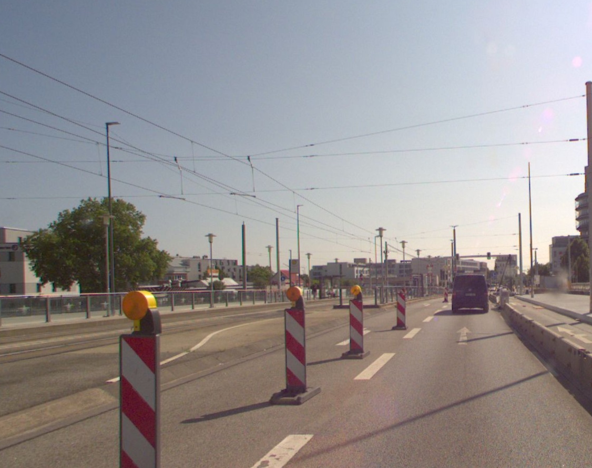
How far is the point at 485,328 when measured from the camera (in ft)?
50.6

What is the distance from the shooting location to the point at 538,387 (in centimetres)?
641

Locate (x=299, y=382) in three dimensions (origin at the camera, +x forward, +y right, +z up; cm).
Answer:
(714, 10, -198)

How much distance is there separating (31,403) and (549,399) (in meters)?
6.18

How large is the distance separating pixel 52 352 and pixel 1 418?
6.68 metres

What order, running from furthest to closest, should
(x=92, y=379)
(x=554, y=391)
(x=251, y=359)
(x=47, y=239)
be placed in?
(x=47, y=239) > (x=251, y=359) > (x=92, y=379) > (x=554, y=391)

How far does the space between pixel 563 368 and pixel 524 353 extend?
7.68 ft

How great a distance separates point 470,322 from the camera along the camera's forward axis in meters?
18.5

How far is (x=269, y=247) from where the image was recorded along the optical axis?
1689 inches

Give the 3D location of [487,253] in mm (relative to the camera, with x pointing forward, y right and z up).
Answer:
(70625, 27729, -2438)

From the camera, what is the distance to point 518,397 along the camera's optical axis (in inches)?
236

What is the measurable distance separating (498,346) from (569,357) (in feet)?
13.5

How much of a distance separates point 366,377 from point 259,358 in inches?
127

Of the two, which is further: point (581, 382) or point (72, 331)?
point (72, 331)

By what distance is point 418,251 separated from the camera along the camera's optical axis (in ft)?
155

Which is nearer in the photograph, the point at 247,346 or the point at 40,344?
the point at 247,346

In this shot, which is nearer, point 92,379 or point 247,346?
point 92,379

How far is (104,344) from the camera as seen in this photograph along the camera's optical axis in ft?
45.2

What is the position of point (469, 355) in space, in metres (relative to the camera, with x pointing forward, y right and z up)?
(9.80, 3.49, -2.42)

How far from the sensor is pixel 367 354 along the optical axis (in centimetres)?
1076

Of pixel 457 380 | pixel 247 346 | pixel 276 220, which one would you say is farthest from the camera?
pixel 276 220

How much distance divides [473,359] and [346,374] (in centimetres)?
267

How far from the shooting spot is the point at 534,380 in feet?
22.8
